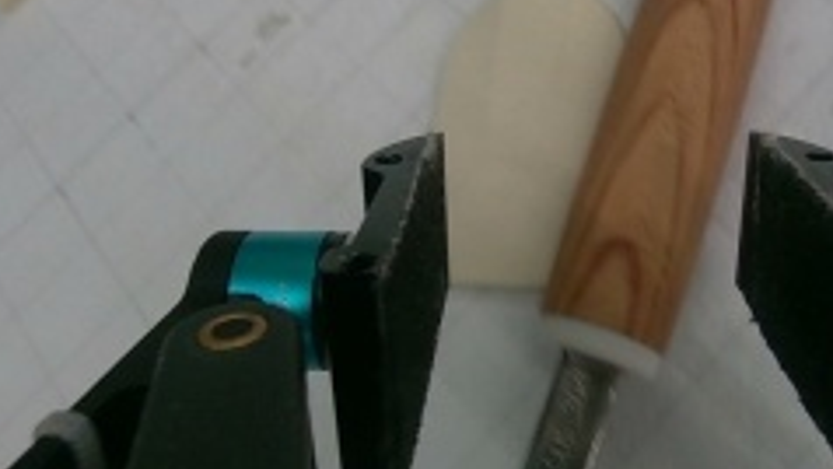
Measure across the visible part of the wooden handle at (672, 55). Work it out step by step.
Physical span ≈ 2.3 cm
Opposite edges: (626, 41), (747, 78)
Span in the image = √((747 − 626)² + (78 − 41)²) = 127 px
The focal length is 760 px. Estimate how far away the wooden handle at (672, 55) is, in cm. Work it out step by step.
Depth = focal length × physical span / span in the image = 760 × 2.3 / 127 = 13.8 cm
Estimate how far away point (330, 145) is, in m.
0.166
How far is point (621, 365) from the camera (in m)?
0.124
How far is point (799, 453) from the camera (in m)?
0.121
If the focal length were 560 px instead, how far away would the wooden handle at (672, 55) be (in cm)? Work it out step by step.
Depth = focal length × physical span / span in the image = 560 × 2.3 / 127 = 10.1 cm
